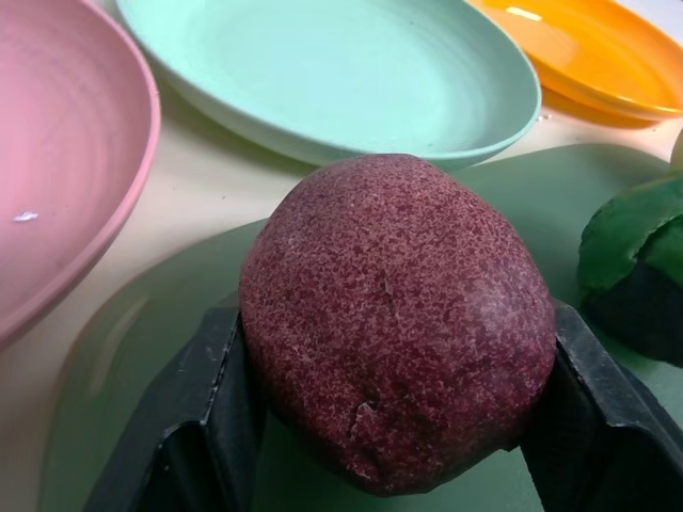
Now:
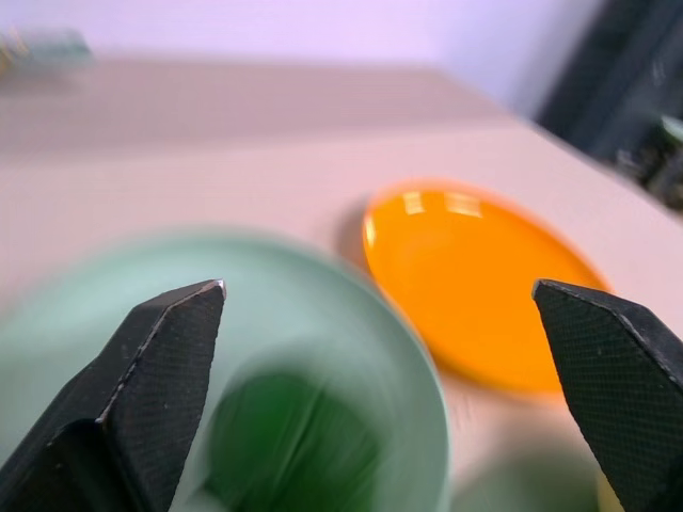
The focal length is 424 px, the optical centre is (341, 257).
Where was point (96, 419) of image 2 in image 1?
on the gripper
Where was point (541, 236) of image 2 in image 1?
[623, 29]
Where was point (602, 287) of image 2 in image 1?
out of view
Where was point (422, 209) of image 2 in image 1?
out of view
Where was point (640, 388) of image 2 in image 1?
on the gripper
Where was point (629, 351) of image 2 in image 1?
on the gripper
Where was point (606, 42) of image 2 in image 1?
out of view
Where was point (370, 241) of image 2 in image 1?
out of view
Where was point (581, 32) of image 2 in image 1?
out of view
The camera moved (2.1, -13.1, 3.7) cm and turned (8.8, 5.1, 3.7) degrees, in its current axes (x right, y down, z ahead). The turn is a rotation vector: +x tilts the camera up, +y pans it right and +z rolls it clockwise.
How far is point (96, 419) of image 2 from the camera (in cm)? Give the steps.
In image 1: it moves with the camera, so can't triangulate
Estimated depth ≈ 5.5 cm
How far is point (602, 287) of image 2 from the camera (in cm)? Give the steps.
In image 1: out of view, so can't triangulate
Estimated depth ≈ 31.2 cm
